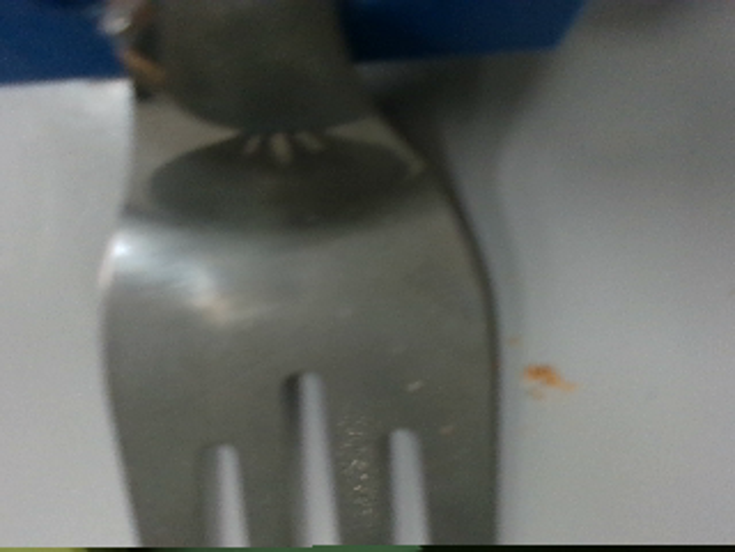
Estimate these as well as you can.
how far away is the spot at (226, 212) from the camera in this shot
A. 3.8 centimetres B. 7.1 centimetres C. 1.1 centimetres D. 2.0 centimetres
B
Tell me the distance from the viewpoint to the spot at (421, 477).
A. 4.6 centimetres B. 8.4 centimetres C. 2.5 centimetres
B
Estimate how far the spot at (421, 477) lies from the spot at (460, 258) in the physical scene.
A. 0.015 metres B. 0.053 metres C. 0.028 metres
C
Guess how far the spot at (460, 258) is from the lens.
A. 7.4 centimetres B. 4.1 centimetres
A
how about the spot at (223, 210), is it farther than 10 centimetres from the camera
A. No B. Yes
A
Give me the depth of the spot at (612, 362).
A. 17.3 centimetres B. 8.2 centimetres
B
